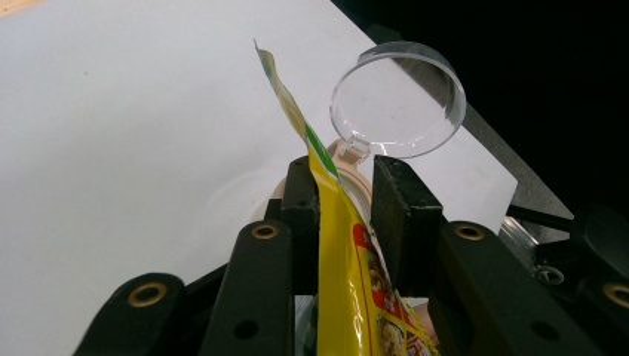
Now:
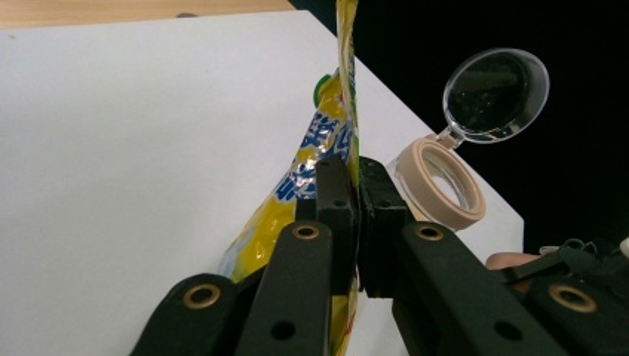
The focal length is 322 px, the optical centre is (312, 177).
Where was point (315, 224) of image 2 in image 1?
on the gripper
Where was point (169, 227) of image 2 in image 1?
[24, 290]
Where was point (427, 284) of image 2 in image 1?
on the gripper
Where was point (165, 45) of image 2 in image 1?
[27, 48]
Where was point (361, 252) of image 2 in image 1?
on the gripper
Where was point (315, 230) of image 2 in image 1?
on the gripper
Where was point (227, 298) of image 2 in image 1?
on the gripper
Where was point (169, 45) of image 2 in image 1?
[34, 46]
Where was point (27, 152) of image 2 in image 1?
out of view
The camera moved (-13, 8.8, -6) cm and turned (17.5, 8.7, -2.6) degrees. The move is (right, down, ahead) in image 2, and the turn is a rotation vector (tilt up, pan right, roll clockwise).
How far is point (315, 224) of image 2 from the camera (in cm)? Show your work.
Same point in image 1: it moves with the camera, so can't triangulate
Depth ≈ 7.7 cm
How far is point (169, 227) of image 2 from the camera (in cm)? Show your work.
Same point in image 1: (24, 290)
Lens distortion: small
Corrected for the turn = (24, 290) rotated by (-17.5, -8.7, 2.6) degrees = (-163, 436)
Shift in x = -163 − 169 = -332 px
Pixels from centre = -163 − 312 = -475 px
Depth = (focal length × move right − pixels from centre × move ahead) ÷ shift = (322 × (-13) − (-475) × (-6)) ÷ (-332) = (-4186 − 2850) ÷ (-332) = -7036 ÷ (-332) = 21.2 cm
